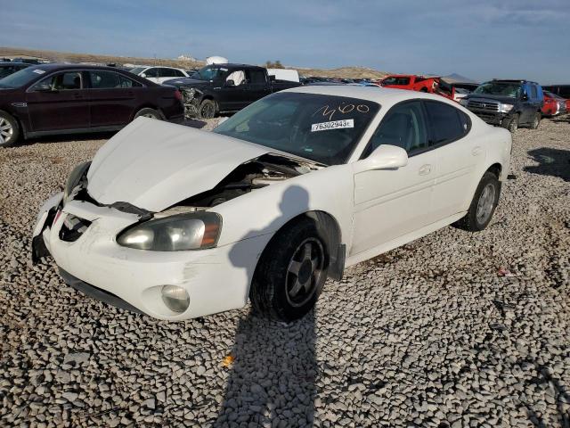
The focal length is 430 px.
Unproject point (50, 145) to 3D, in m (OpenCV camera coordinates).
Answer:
(-4.55, -1.32, 8.42)

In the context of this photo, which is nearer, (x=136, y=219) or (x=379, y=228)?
(x=136, y=219)

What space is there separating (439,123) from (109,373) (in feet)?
11.0

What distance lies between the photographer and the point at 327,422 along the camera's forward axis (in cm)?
216

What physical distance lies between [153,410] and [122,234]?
0.97 metres

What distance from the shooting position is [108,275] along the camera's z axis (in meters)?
2.44

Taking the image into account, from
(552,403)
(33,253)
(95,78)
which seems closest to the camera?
(552,403)

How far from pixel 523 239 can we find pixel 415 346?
269 centimetres

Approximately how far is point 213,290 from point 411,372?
4.16 ft

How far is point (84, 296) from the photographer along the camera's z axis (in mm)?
3109

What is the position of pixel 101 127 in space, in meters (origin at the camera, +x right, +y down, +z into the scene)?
(-3.72, -1.76, 8.78)

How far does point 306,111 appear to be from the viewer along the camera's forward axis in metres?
3.73

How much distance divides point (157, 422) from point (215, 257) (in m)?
0.86

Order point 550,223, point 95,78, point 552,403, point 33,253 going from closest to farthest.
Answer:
point 552,403
point 33,253
point 550,223
point 95,78

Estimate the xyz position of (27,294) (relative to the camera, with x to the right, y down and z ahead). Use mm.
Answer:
(-1847, 577, 3109)

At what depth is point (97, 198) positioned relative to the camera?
9.25 feet

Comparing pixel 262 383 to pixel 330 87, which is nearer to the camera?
pixel 262 383

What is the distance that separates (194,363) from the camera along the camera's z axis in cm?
251

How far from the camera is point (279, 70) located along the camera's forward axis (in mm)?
20797

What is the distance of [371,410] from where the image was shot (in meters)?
2.26

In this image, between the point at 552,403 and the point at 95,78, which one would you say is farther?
the point at 95,78

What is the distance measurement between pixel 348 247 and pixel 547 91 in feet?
81.4

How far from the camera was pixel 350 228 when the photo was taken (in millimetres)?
3152
